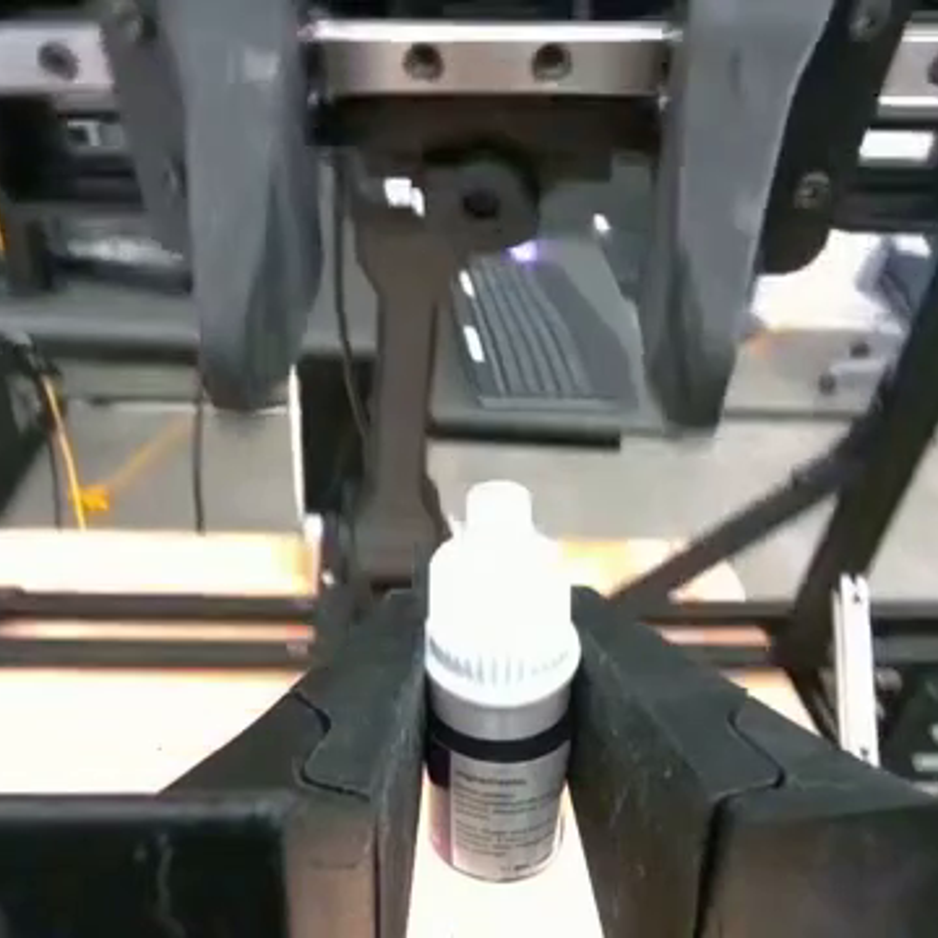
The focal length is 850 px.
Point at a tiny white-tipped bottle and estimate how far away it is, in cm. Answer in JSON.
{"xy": [501, 639], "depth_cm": 8.8}
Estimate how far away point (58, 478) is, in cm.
231.4
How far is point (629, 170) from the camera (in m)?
0.167
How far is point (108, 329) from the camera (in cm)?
89.2
